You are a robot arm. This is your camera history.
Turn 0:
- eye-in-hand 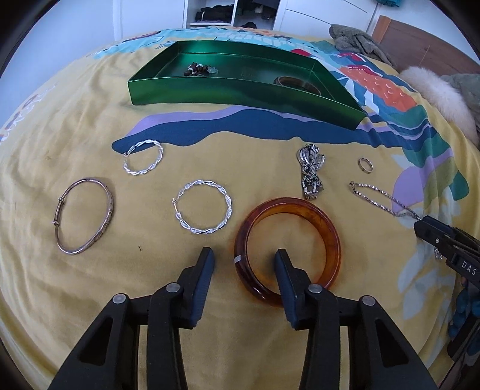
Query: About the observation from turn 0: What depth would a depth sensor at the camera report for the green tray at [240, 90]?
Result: Roughly 173 millimeters.
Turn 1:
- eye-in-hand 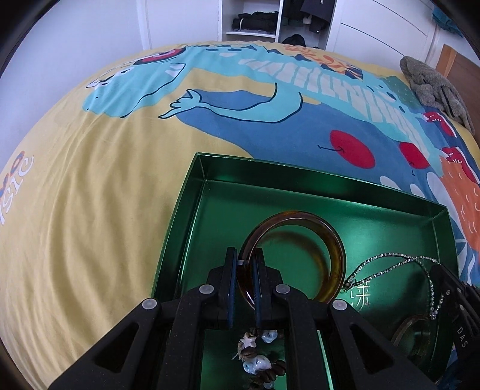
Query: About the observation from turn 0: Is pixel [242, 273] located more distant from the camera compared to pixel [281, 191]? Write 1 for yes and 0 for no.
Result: 0
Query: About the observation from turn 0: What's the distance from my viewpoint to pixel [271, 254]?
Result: Approximately 117 millimeters.
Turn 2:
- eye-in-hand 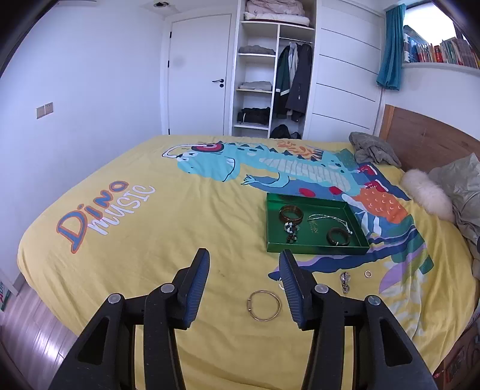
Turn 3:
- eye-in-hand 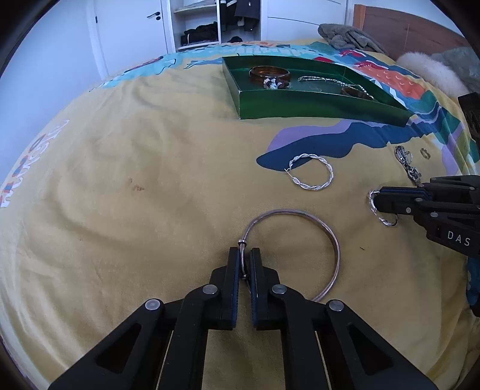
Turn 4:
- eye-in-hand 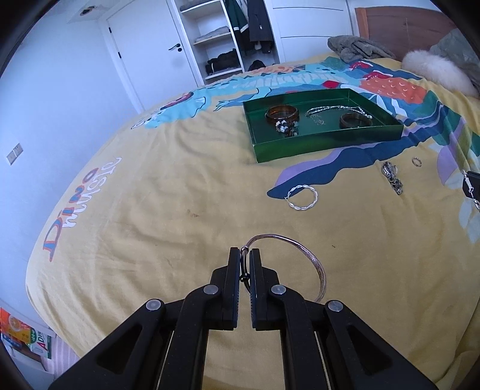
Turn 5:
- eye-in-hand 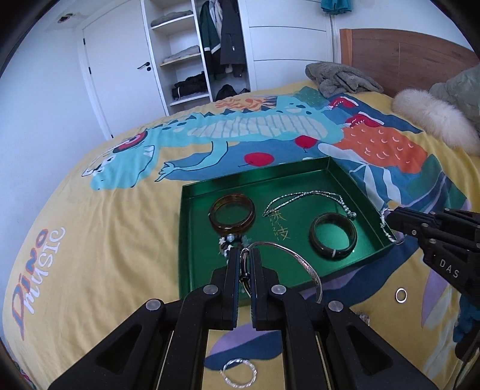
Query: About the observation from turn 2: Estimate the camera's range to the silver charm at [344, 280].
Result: That's 375 millimeters.
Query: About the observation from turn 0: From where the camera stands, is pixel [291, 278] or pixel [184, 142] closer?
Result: That's pixel [291, 278].
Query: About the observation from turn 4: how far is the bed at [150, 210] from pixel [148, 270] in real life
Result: Approximately 108 millimeters.
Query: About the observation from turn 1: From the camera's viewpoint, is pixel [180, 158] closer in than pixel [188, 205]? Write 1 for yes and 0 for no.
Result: 0
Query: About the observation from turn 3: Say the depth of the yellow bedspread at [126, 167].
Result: Somewhere near 145 millimeters.
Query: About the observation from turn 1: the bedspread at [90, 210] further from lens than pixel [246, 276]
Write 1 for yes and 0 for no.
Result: 1
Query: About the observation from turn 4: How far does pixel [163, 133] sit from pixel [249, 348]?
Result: Somewhere around 537 millimeters.
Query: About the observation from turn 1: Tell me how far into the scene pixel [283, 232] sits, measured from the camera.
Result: It's roughly 140 millimeters from the lens.
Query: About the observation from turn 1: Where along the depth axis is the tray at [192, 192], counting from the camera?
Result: Around 132 millimeters.
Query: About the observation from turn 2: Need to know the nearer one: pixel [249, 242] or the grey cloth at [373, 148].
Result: Pixel [249, 242] is the nearer one.
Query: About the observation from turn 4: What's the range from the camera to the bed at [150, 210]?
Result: The bed at [150, 210] sits about 271 millimeters away.
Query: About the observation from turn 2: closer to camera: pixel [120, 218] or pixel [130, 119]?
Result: That would be pixel [120, 218].
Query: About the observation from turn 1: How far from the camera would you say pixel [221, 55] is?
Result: Pixel [221, 55] sits about 369 millimeters away.
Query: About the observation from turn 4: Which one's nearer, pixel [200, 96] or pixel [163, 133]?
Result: Pretty sure it's pixel [163, 133].
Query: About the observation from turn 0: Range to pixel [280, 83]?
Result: Depth: 220 millimeters.
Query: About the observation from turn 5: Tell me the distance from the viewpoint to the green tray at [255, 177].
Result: It's about 346 millimeters away.
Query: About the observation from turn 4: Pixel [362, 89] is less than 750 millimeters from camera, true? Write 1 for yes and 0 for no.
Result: 1
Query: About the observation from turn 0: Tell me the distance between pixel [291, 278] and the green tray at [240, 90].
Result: My estimate is 184 millimeters.
